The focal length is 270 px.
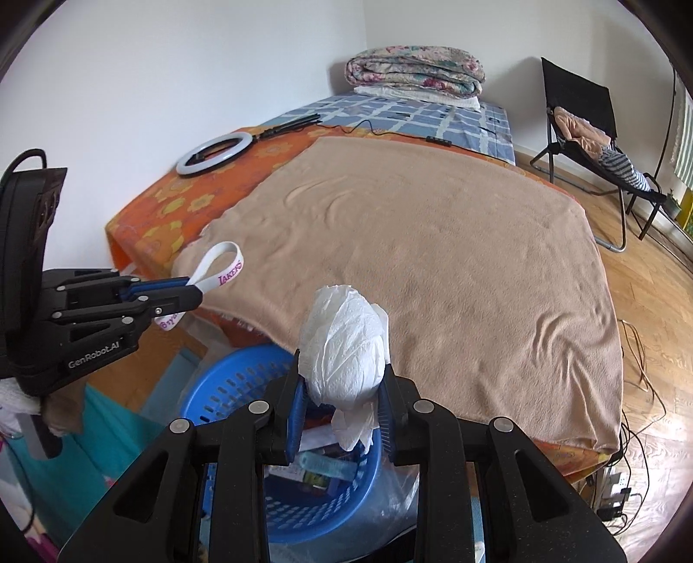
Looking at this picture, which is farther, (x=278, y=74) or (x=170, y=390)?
(x=278, y=74)

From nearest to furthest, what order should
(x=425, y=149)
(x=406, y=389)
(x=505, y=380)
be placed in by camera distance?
(x=406, y=389), (x=505, y=380), (x=425, y=149)

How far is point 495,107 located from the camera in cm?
111.6

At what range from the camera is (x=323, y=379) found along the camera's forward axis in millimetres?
98

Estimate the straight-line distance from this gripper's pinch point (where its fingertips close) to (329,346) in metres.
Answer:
0.031

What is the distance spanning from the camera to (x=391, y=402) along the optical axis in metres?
0.083

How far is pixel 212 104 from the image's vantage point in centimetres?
69.5

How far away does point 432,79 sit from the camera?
0.954m

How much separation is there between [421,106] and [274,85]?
2.158ft

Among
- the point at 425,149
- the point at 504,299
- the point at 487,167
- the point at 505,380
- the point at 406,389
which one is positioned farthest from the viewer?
the point at 425,149

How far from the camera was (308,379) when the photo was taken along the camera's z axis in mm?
100

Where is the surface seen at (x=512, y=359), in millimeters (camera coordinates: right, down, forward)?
(176, 74, 226)

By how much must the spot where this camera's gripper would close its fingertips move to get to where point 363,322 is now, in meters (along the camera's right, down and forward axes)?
(0.008, -0.022, -0.023)

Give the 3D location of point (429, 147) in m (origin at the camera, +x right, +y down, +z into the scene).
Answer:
(0.197, -0.315, 0.515)

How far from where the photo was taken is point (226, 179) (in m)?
0.531

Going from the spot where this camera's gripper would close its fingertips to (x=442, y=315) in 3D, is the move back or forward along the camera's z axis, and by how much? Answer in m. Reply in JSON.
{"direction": "forward", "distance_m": 0.137}

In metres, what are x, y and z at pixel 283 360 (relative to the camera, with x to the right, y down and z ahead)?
(-0.076, 0.096, 0.335)

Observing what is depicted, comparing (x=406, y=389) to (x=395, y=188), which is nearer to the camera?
(x=406, y=389)

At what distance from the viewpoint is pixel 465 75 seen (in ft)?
2.793

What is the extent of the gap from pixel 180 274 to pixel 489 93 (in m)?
1.878

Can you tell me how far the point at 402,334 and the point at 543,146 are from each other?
1.849 metres

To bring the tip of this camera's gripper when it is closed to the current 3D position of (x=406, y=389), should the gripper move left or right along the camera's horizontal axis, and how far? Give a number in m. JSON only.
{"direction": "right", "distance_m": 0.023}

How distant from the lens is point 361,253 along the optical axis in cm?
32.4

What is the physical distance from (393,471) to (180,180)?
851mm

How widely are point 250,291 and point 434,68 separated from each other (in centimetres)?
133.5

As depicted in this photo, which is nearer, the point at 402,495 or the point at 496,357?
the point at 496,357

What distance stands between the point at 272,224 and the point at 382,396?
338mm
